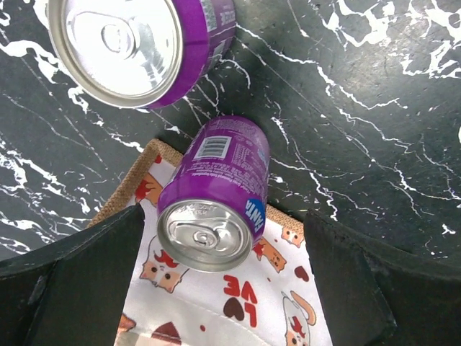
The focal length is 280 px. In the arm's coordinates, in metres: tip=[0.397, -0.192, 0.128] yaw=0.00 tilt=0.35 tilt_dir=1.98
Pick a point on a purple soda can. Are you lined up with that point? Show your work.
Purple soda can: pixel (213, 200)
Going straight down, the gripper lands at: (221, 210)
Error right in the image ≈ -0.004 m
Error up in the image ≈ 0.008 m
Image right, in the arm's axes = (cos(yaw), sin(yaw)) = (cos(0.00), sin(0.00)) = (1.000, 0.000)
Image up, in the arm's axes = (-sin(yaw), cos(yaw)) = (0.000, 1.000)
Move = error right × image right + error up × image up = -0.004 × (1.000, 0.000) + 0.008 × (0.000, 1.000) = (-0.004, 0.008) m
Target = tip + move = (0.397, -0.192) + (-0.004, 0.008) = (0.393, -0.184) m
Length of the move = √((-0.004)² + 0.008²) = 0.009 m
Lined up (within 0.02 m)? 0.009 < 0.02, so yes
